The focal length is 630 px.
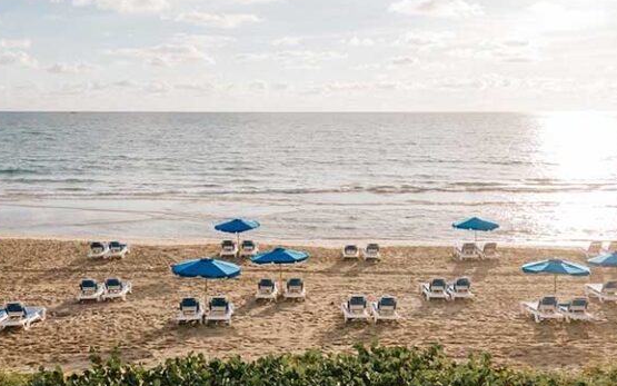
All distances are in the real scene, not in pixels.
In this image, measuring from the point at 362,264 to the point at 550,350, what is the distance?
9.55m

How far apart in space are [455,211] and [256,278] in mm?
20692

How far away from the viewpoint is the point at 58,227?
110ft

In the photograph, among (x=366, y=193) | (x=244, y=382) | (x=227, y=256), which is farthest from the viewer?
(x=366, y=193)

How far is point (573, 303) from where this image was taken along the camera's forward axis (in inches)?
629

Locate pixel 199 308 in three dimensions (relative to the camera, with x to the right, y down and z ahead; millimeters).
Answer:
(-2769, 2943, 16116)

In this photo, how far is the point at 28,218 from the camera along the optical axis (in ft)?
119

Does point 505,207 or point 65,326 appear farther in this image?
point 505,207

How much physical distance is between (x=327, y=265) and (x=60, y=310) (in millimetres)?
9204

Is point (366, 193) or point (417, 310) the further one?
point (366, 193)

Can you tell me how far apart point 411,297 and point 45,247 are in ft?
49.1

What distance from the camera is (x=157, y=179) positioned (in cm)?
5599

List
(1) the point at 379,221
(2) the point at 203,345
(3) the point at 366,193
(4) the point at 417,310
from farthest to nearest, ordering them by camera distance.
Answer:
(3) the point at 366,193, (1) the point at 379,221, (4) the point at 417,310, (2) the point at 203,345

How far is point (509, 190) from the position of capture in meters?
50.1

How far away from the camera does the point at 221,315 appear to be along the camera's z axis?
52.4 feet

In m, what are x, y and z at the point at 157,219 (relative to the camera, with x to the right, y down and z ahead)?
(-8.50, 1.50, 35.62)

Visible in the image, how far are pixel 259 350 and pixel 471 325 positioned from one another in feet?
18.2

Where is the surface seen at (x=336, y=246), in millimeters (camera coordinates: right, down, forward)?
(1206, 2307, 27196)

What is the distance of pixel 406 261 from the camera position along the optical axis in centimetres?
2333

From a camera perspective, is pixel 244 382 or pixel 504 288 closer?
pixel 244 382

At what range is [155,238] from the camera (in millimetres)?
30103

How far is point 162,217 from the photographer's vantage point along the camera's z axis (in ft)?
119

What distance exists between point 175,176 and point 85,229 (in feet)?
86.9
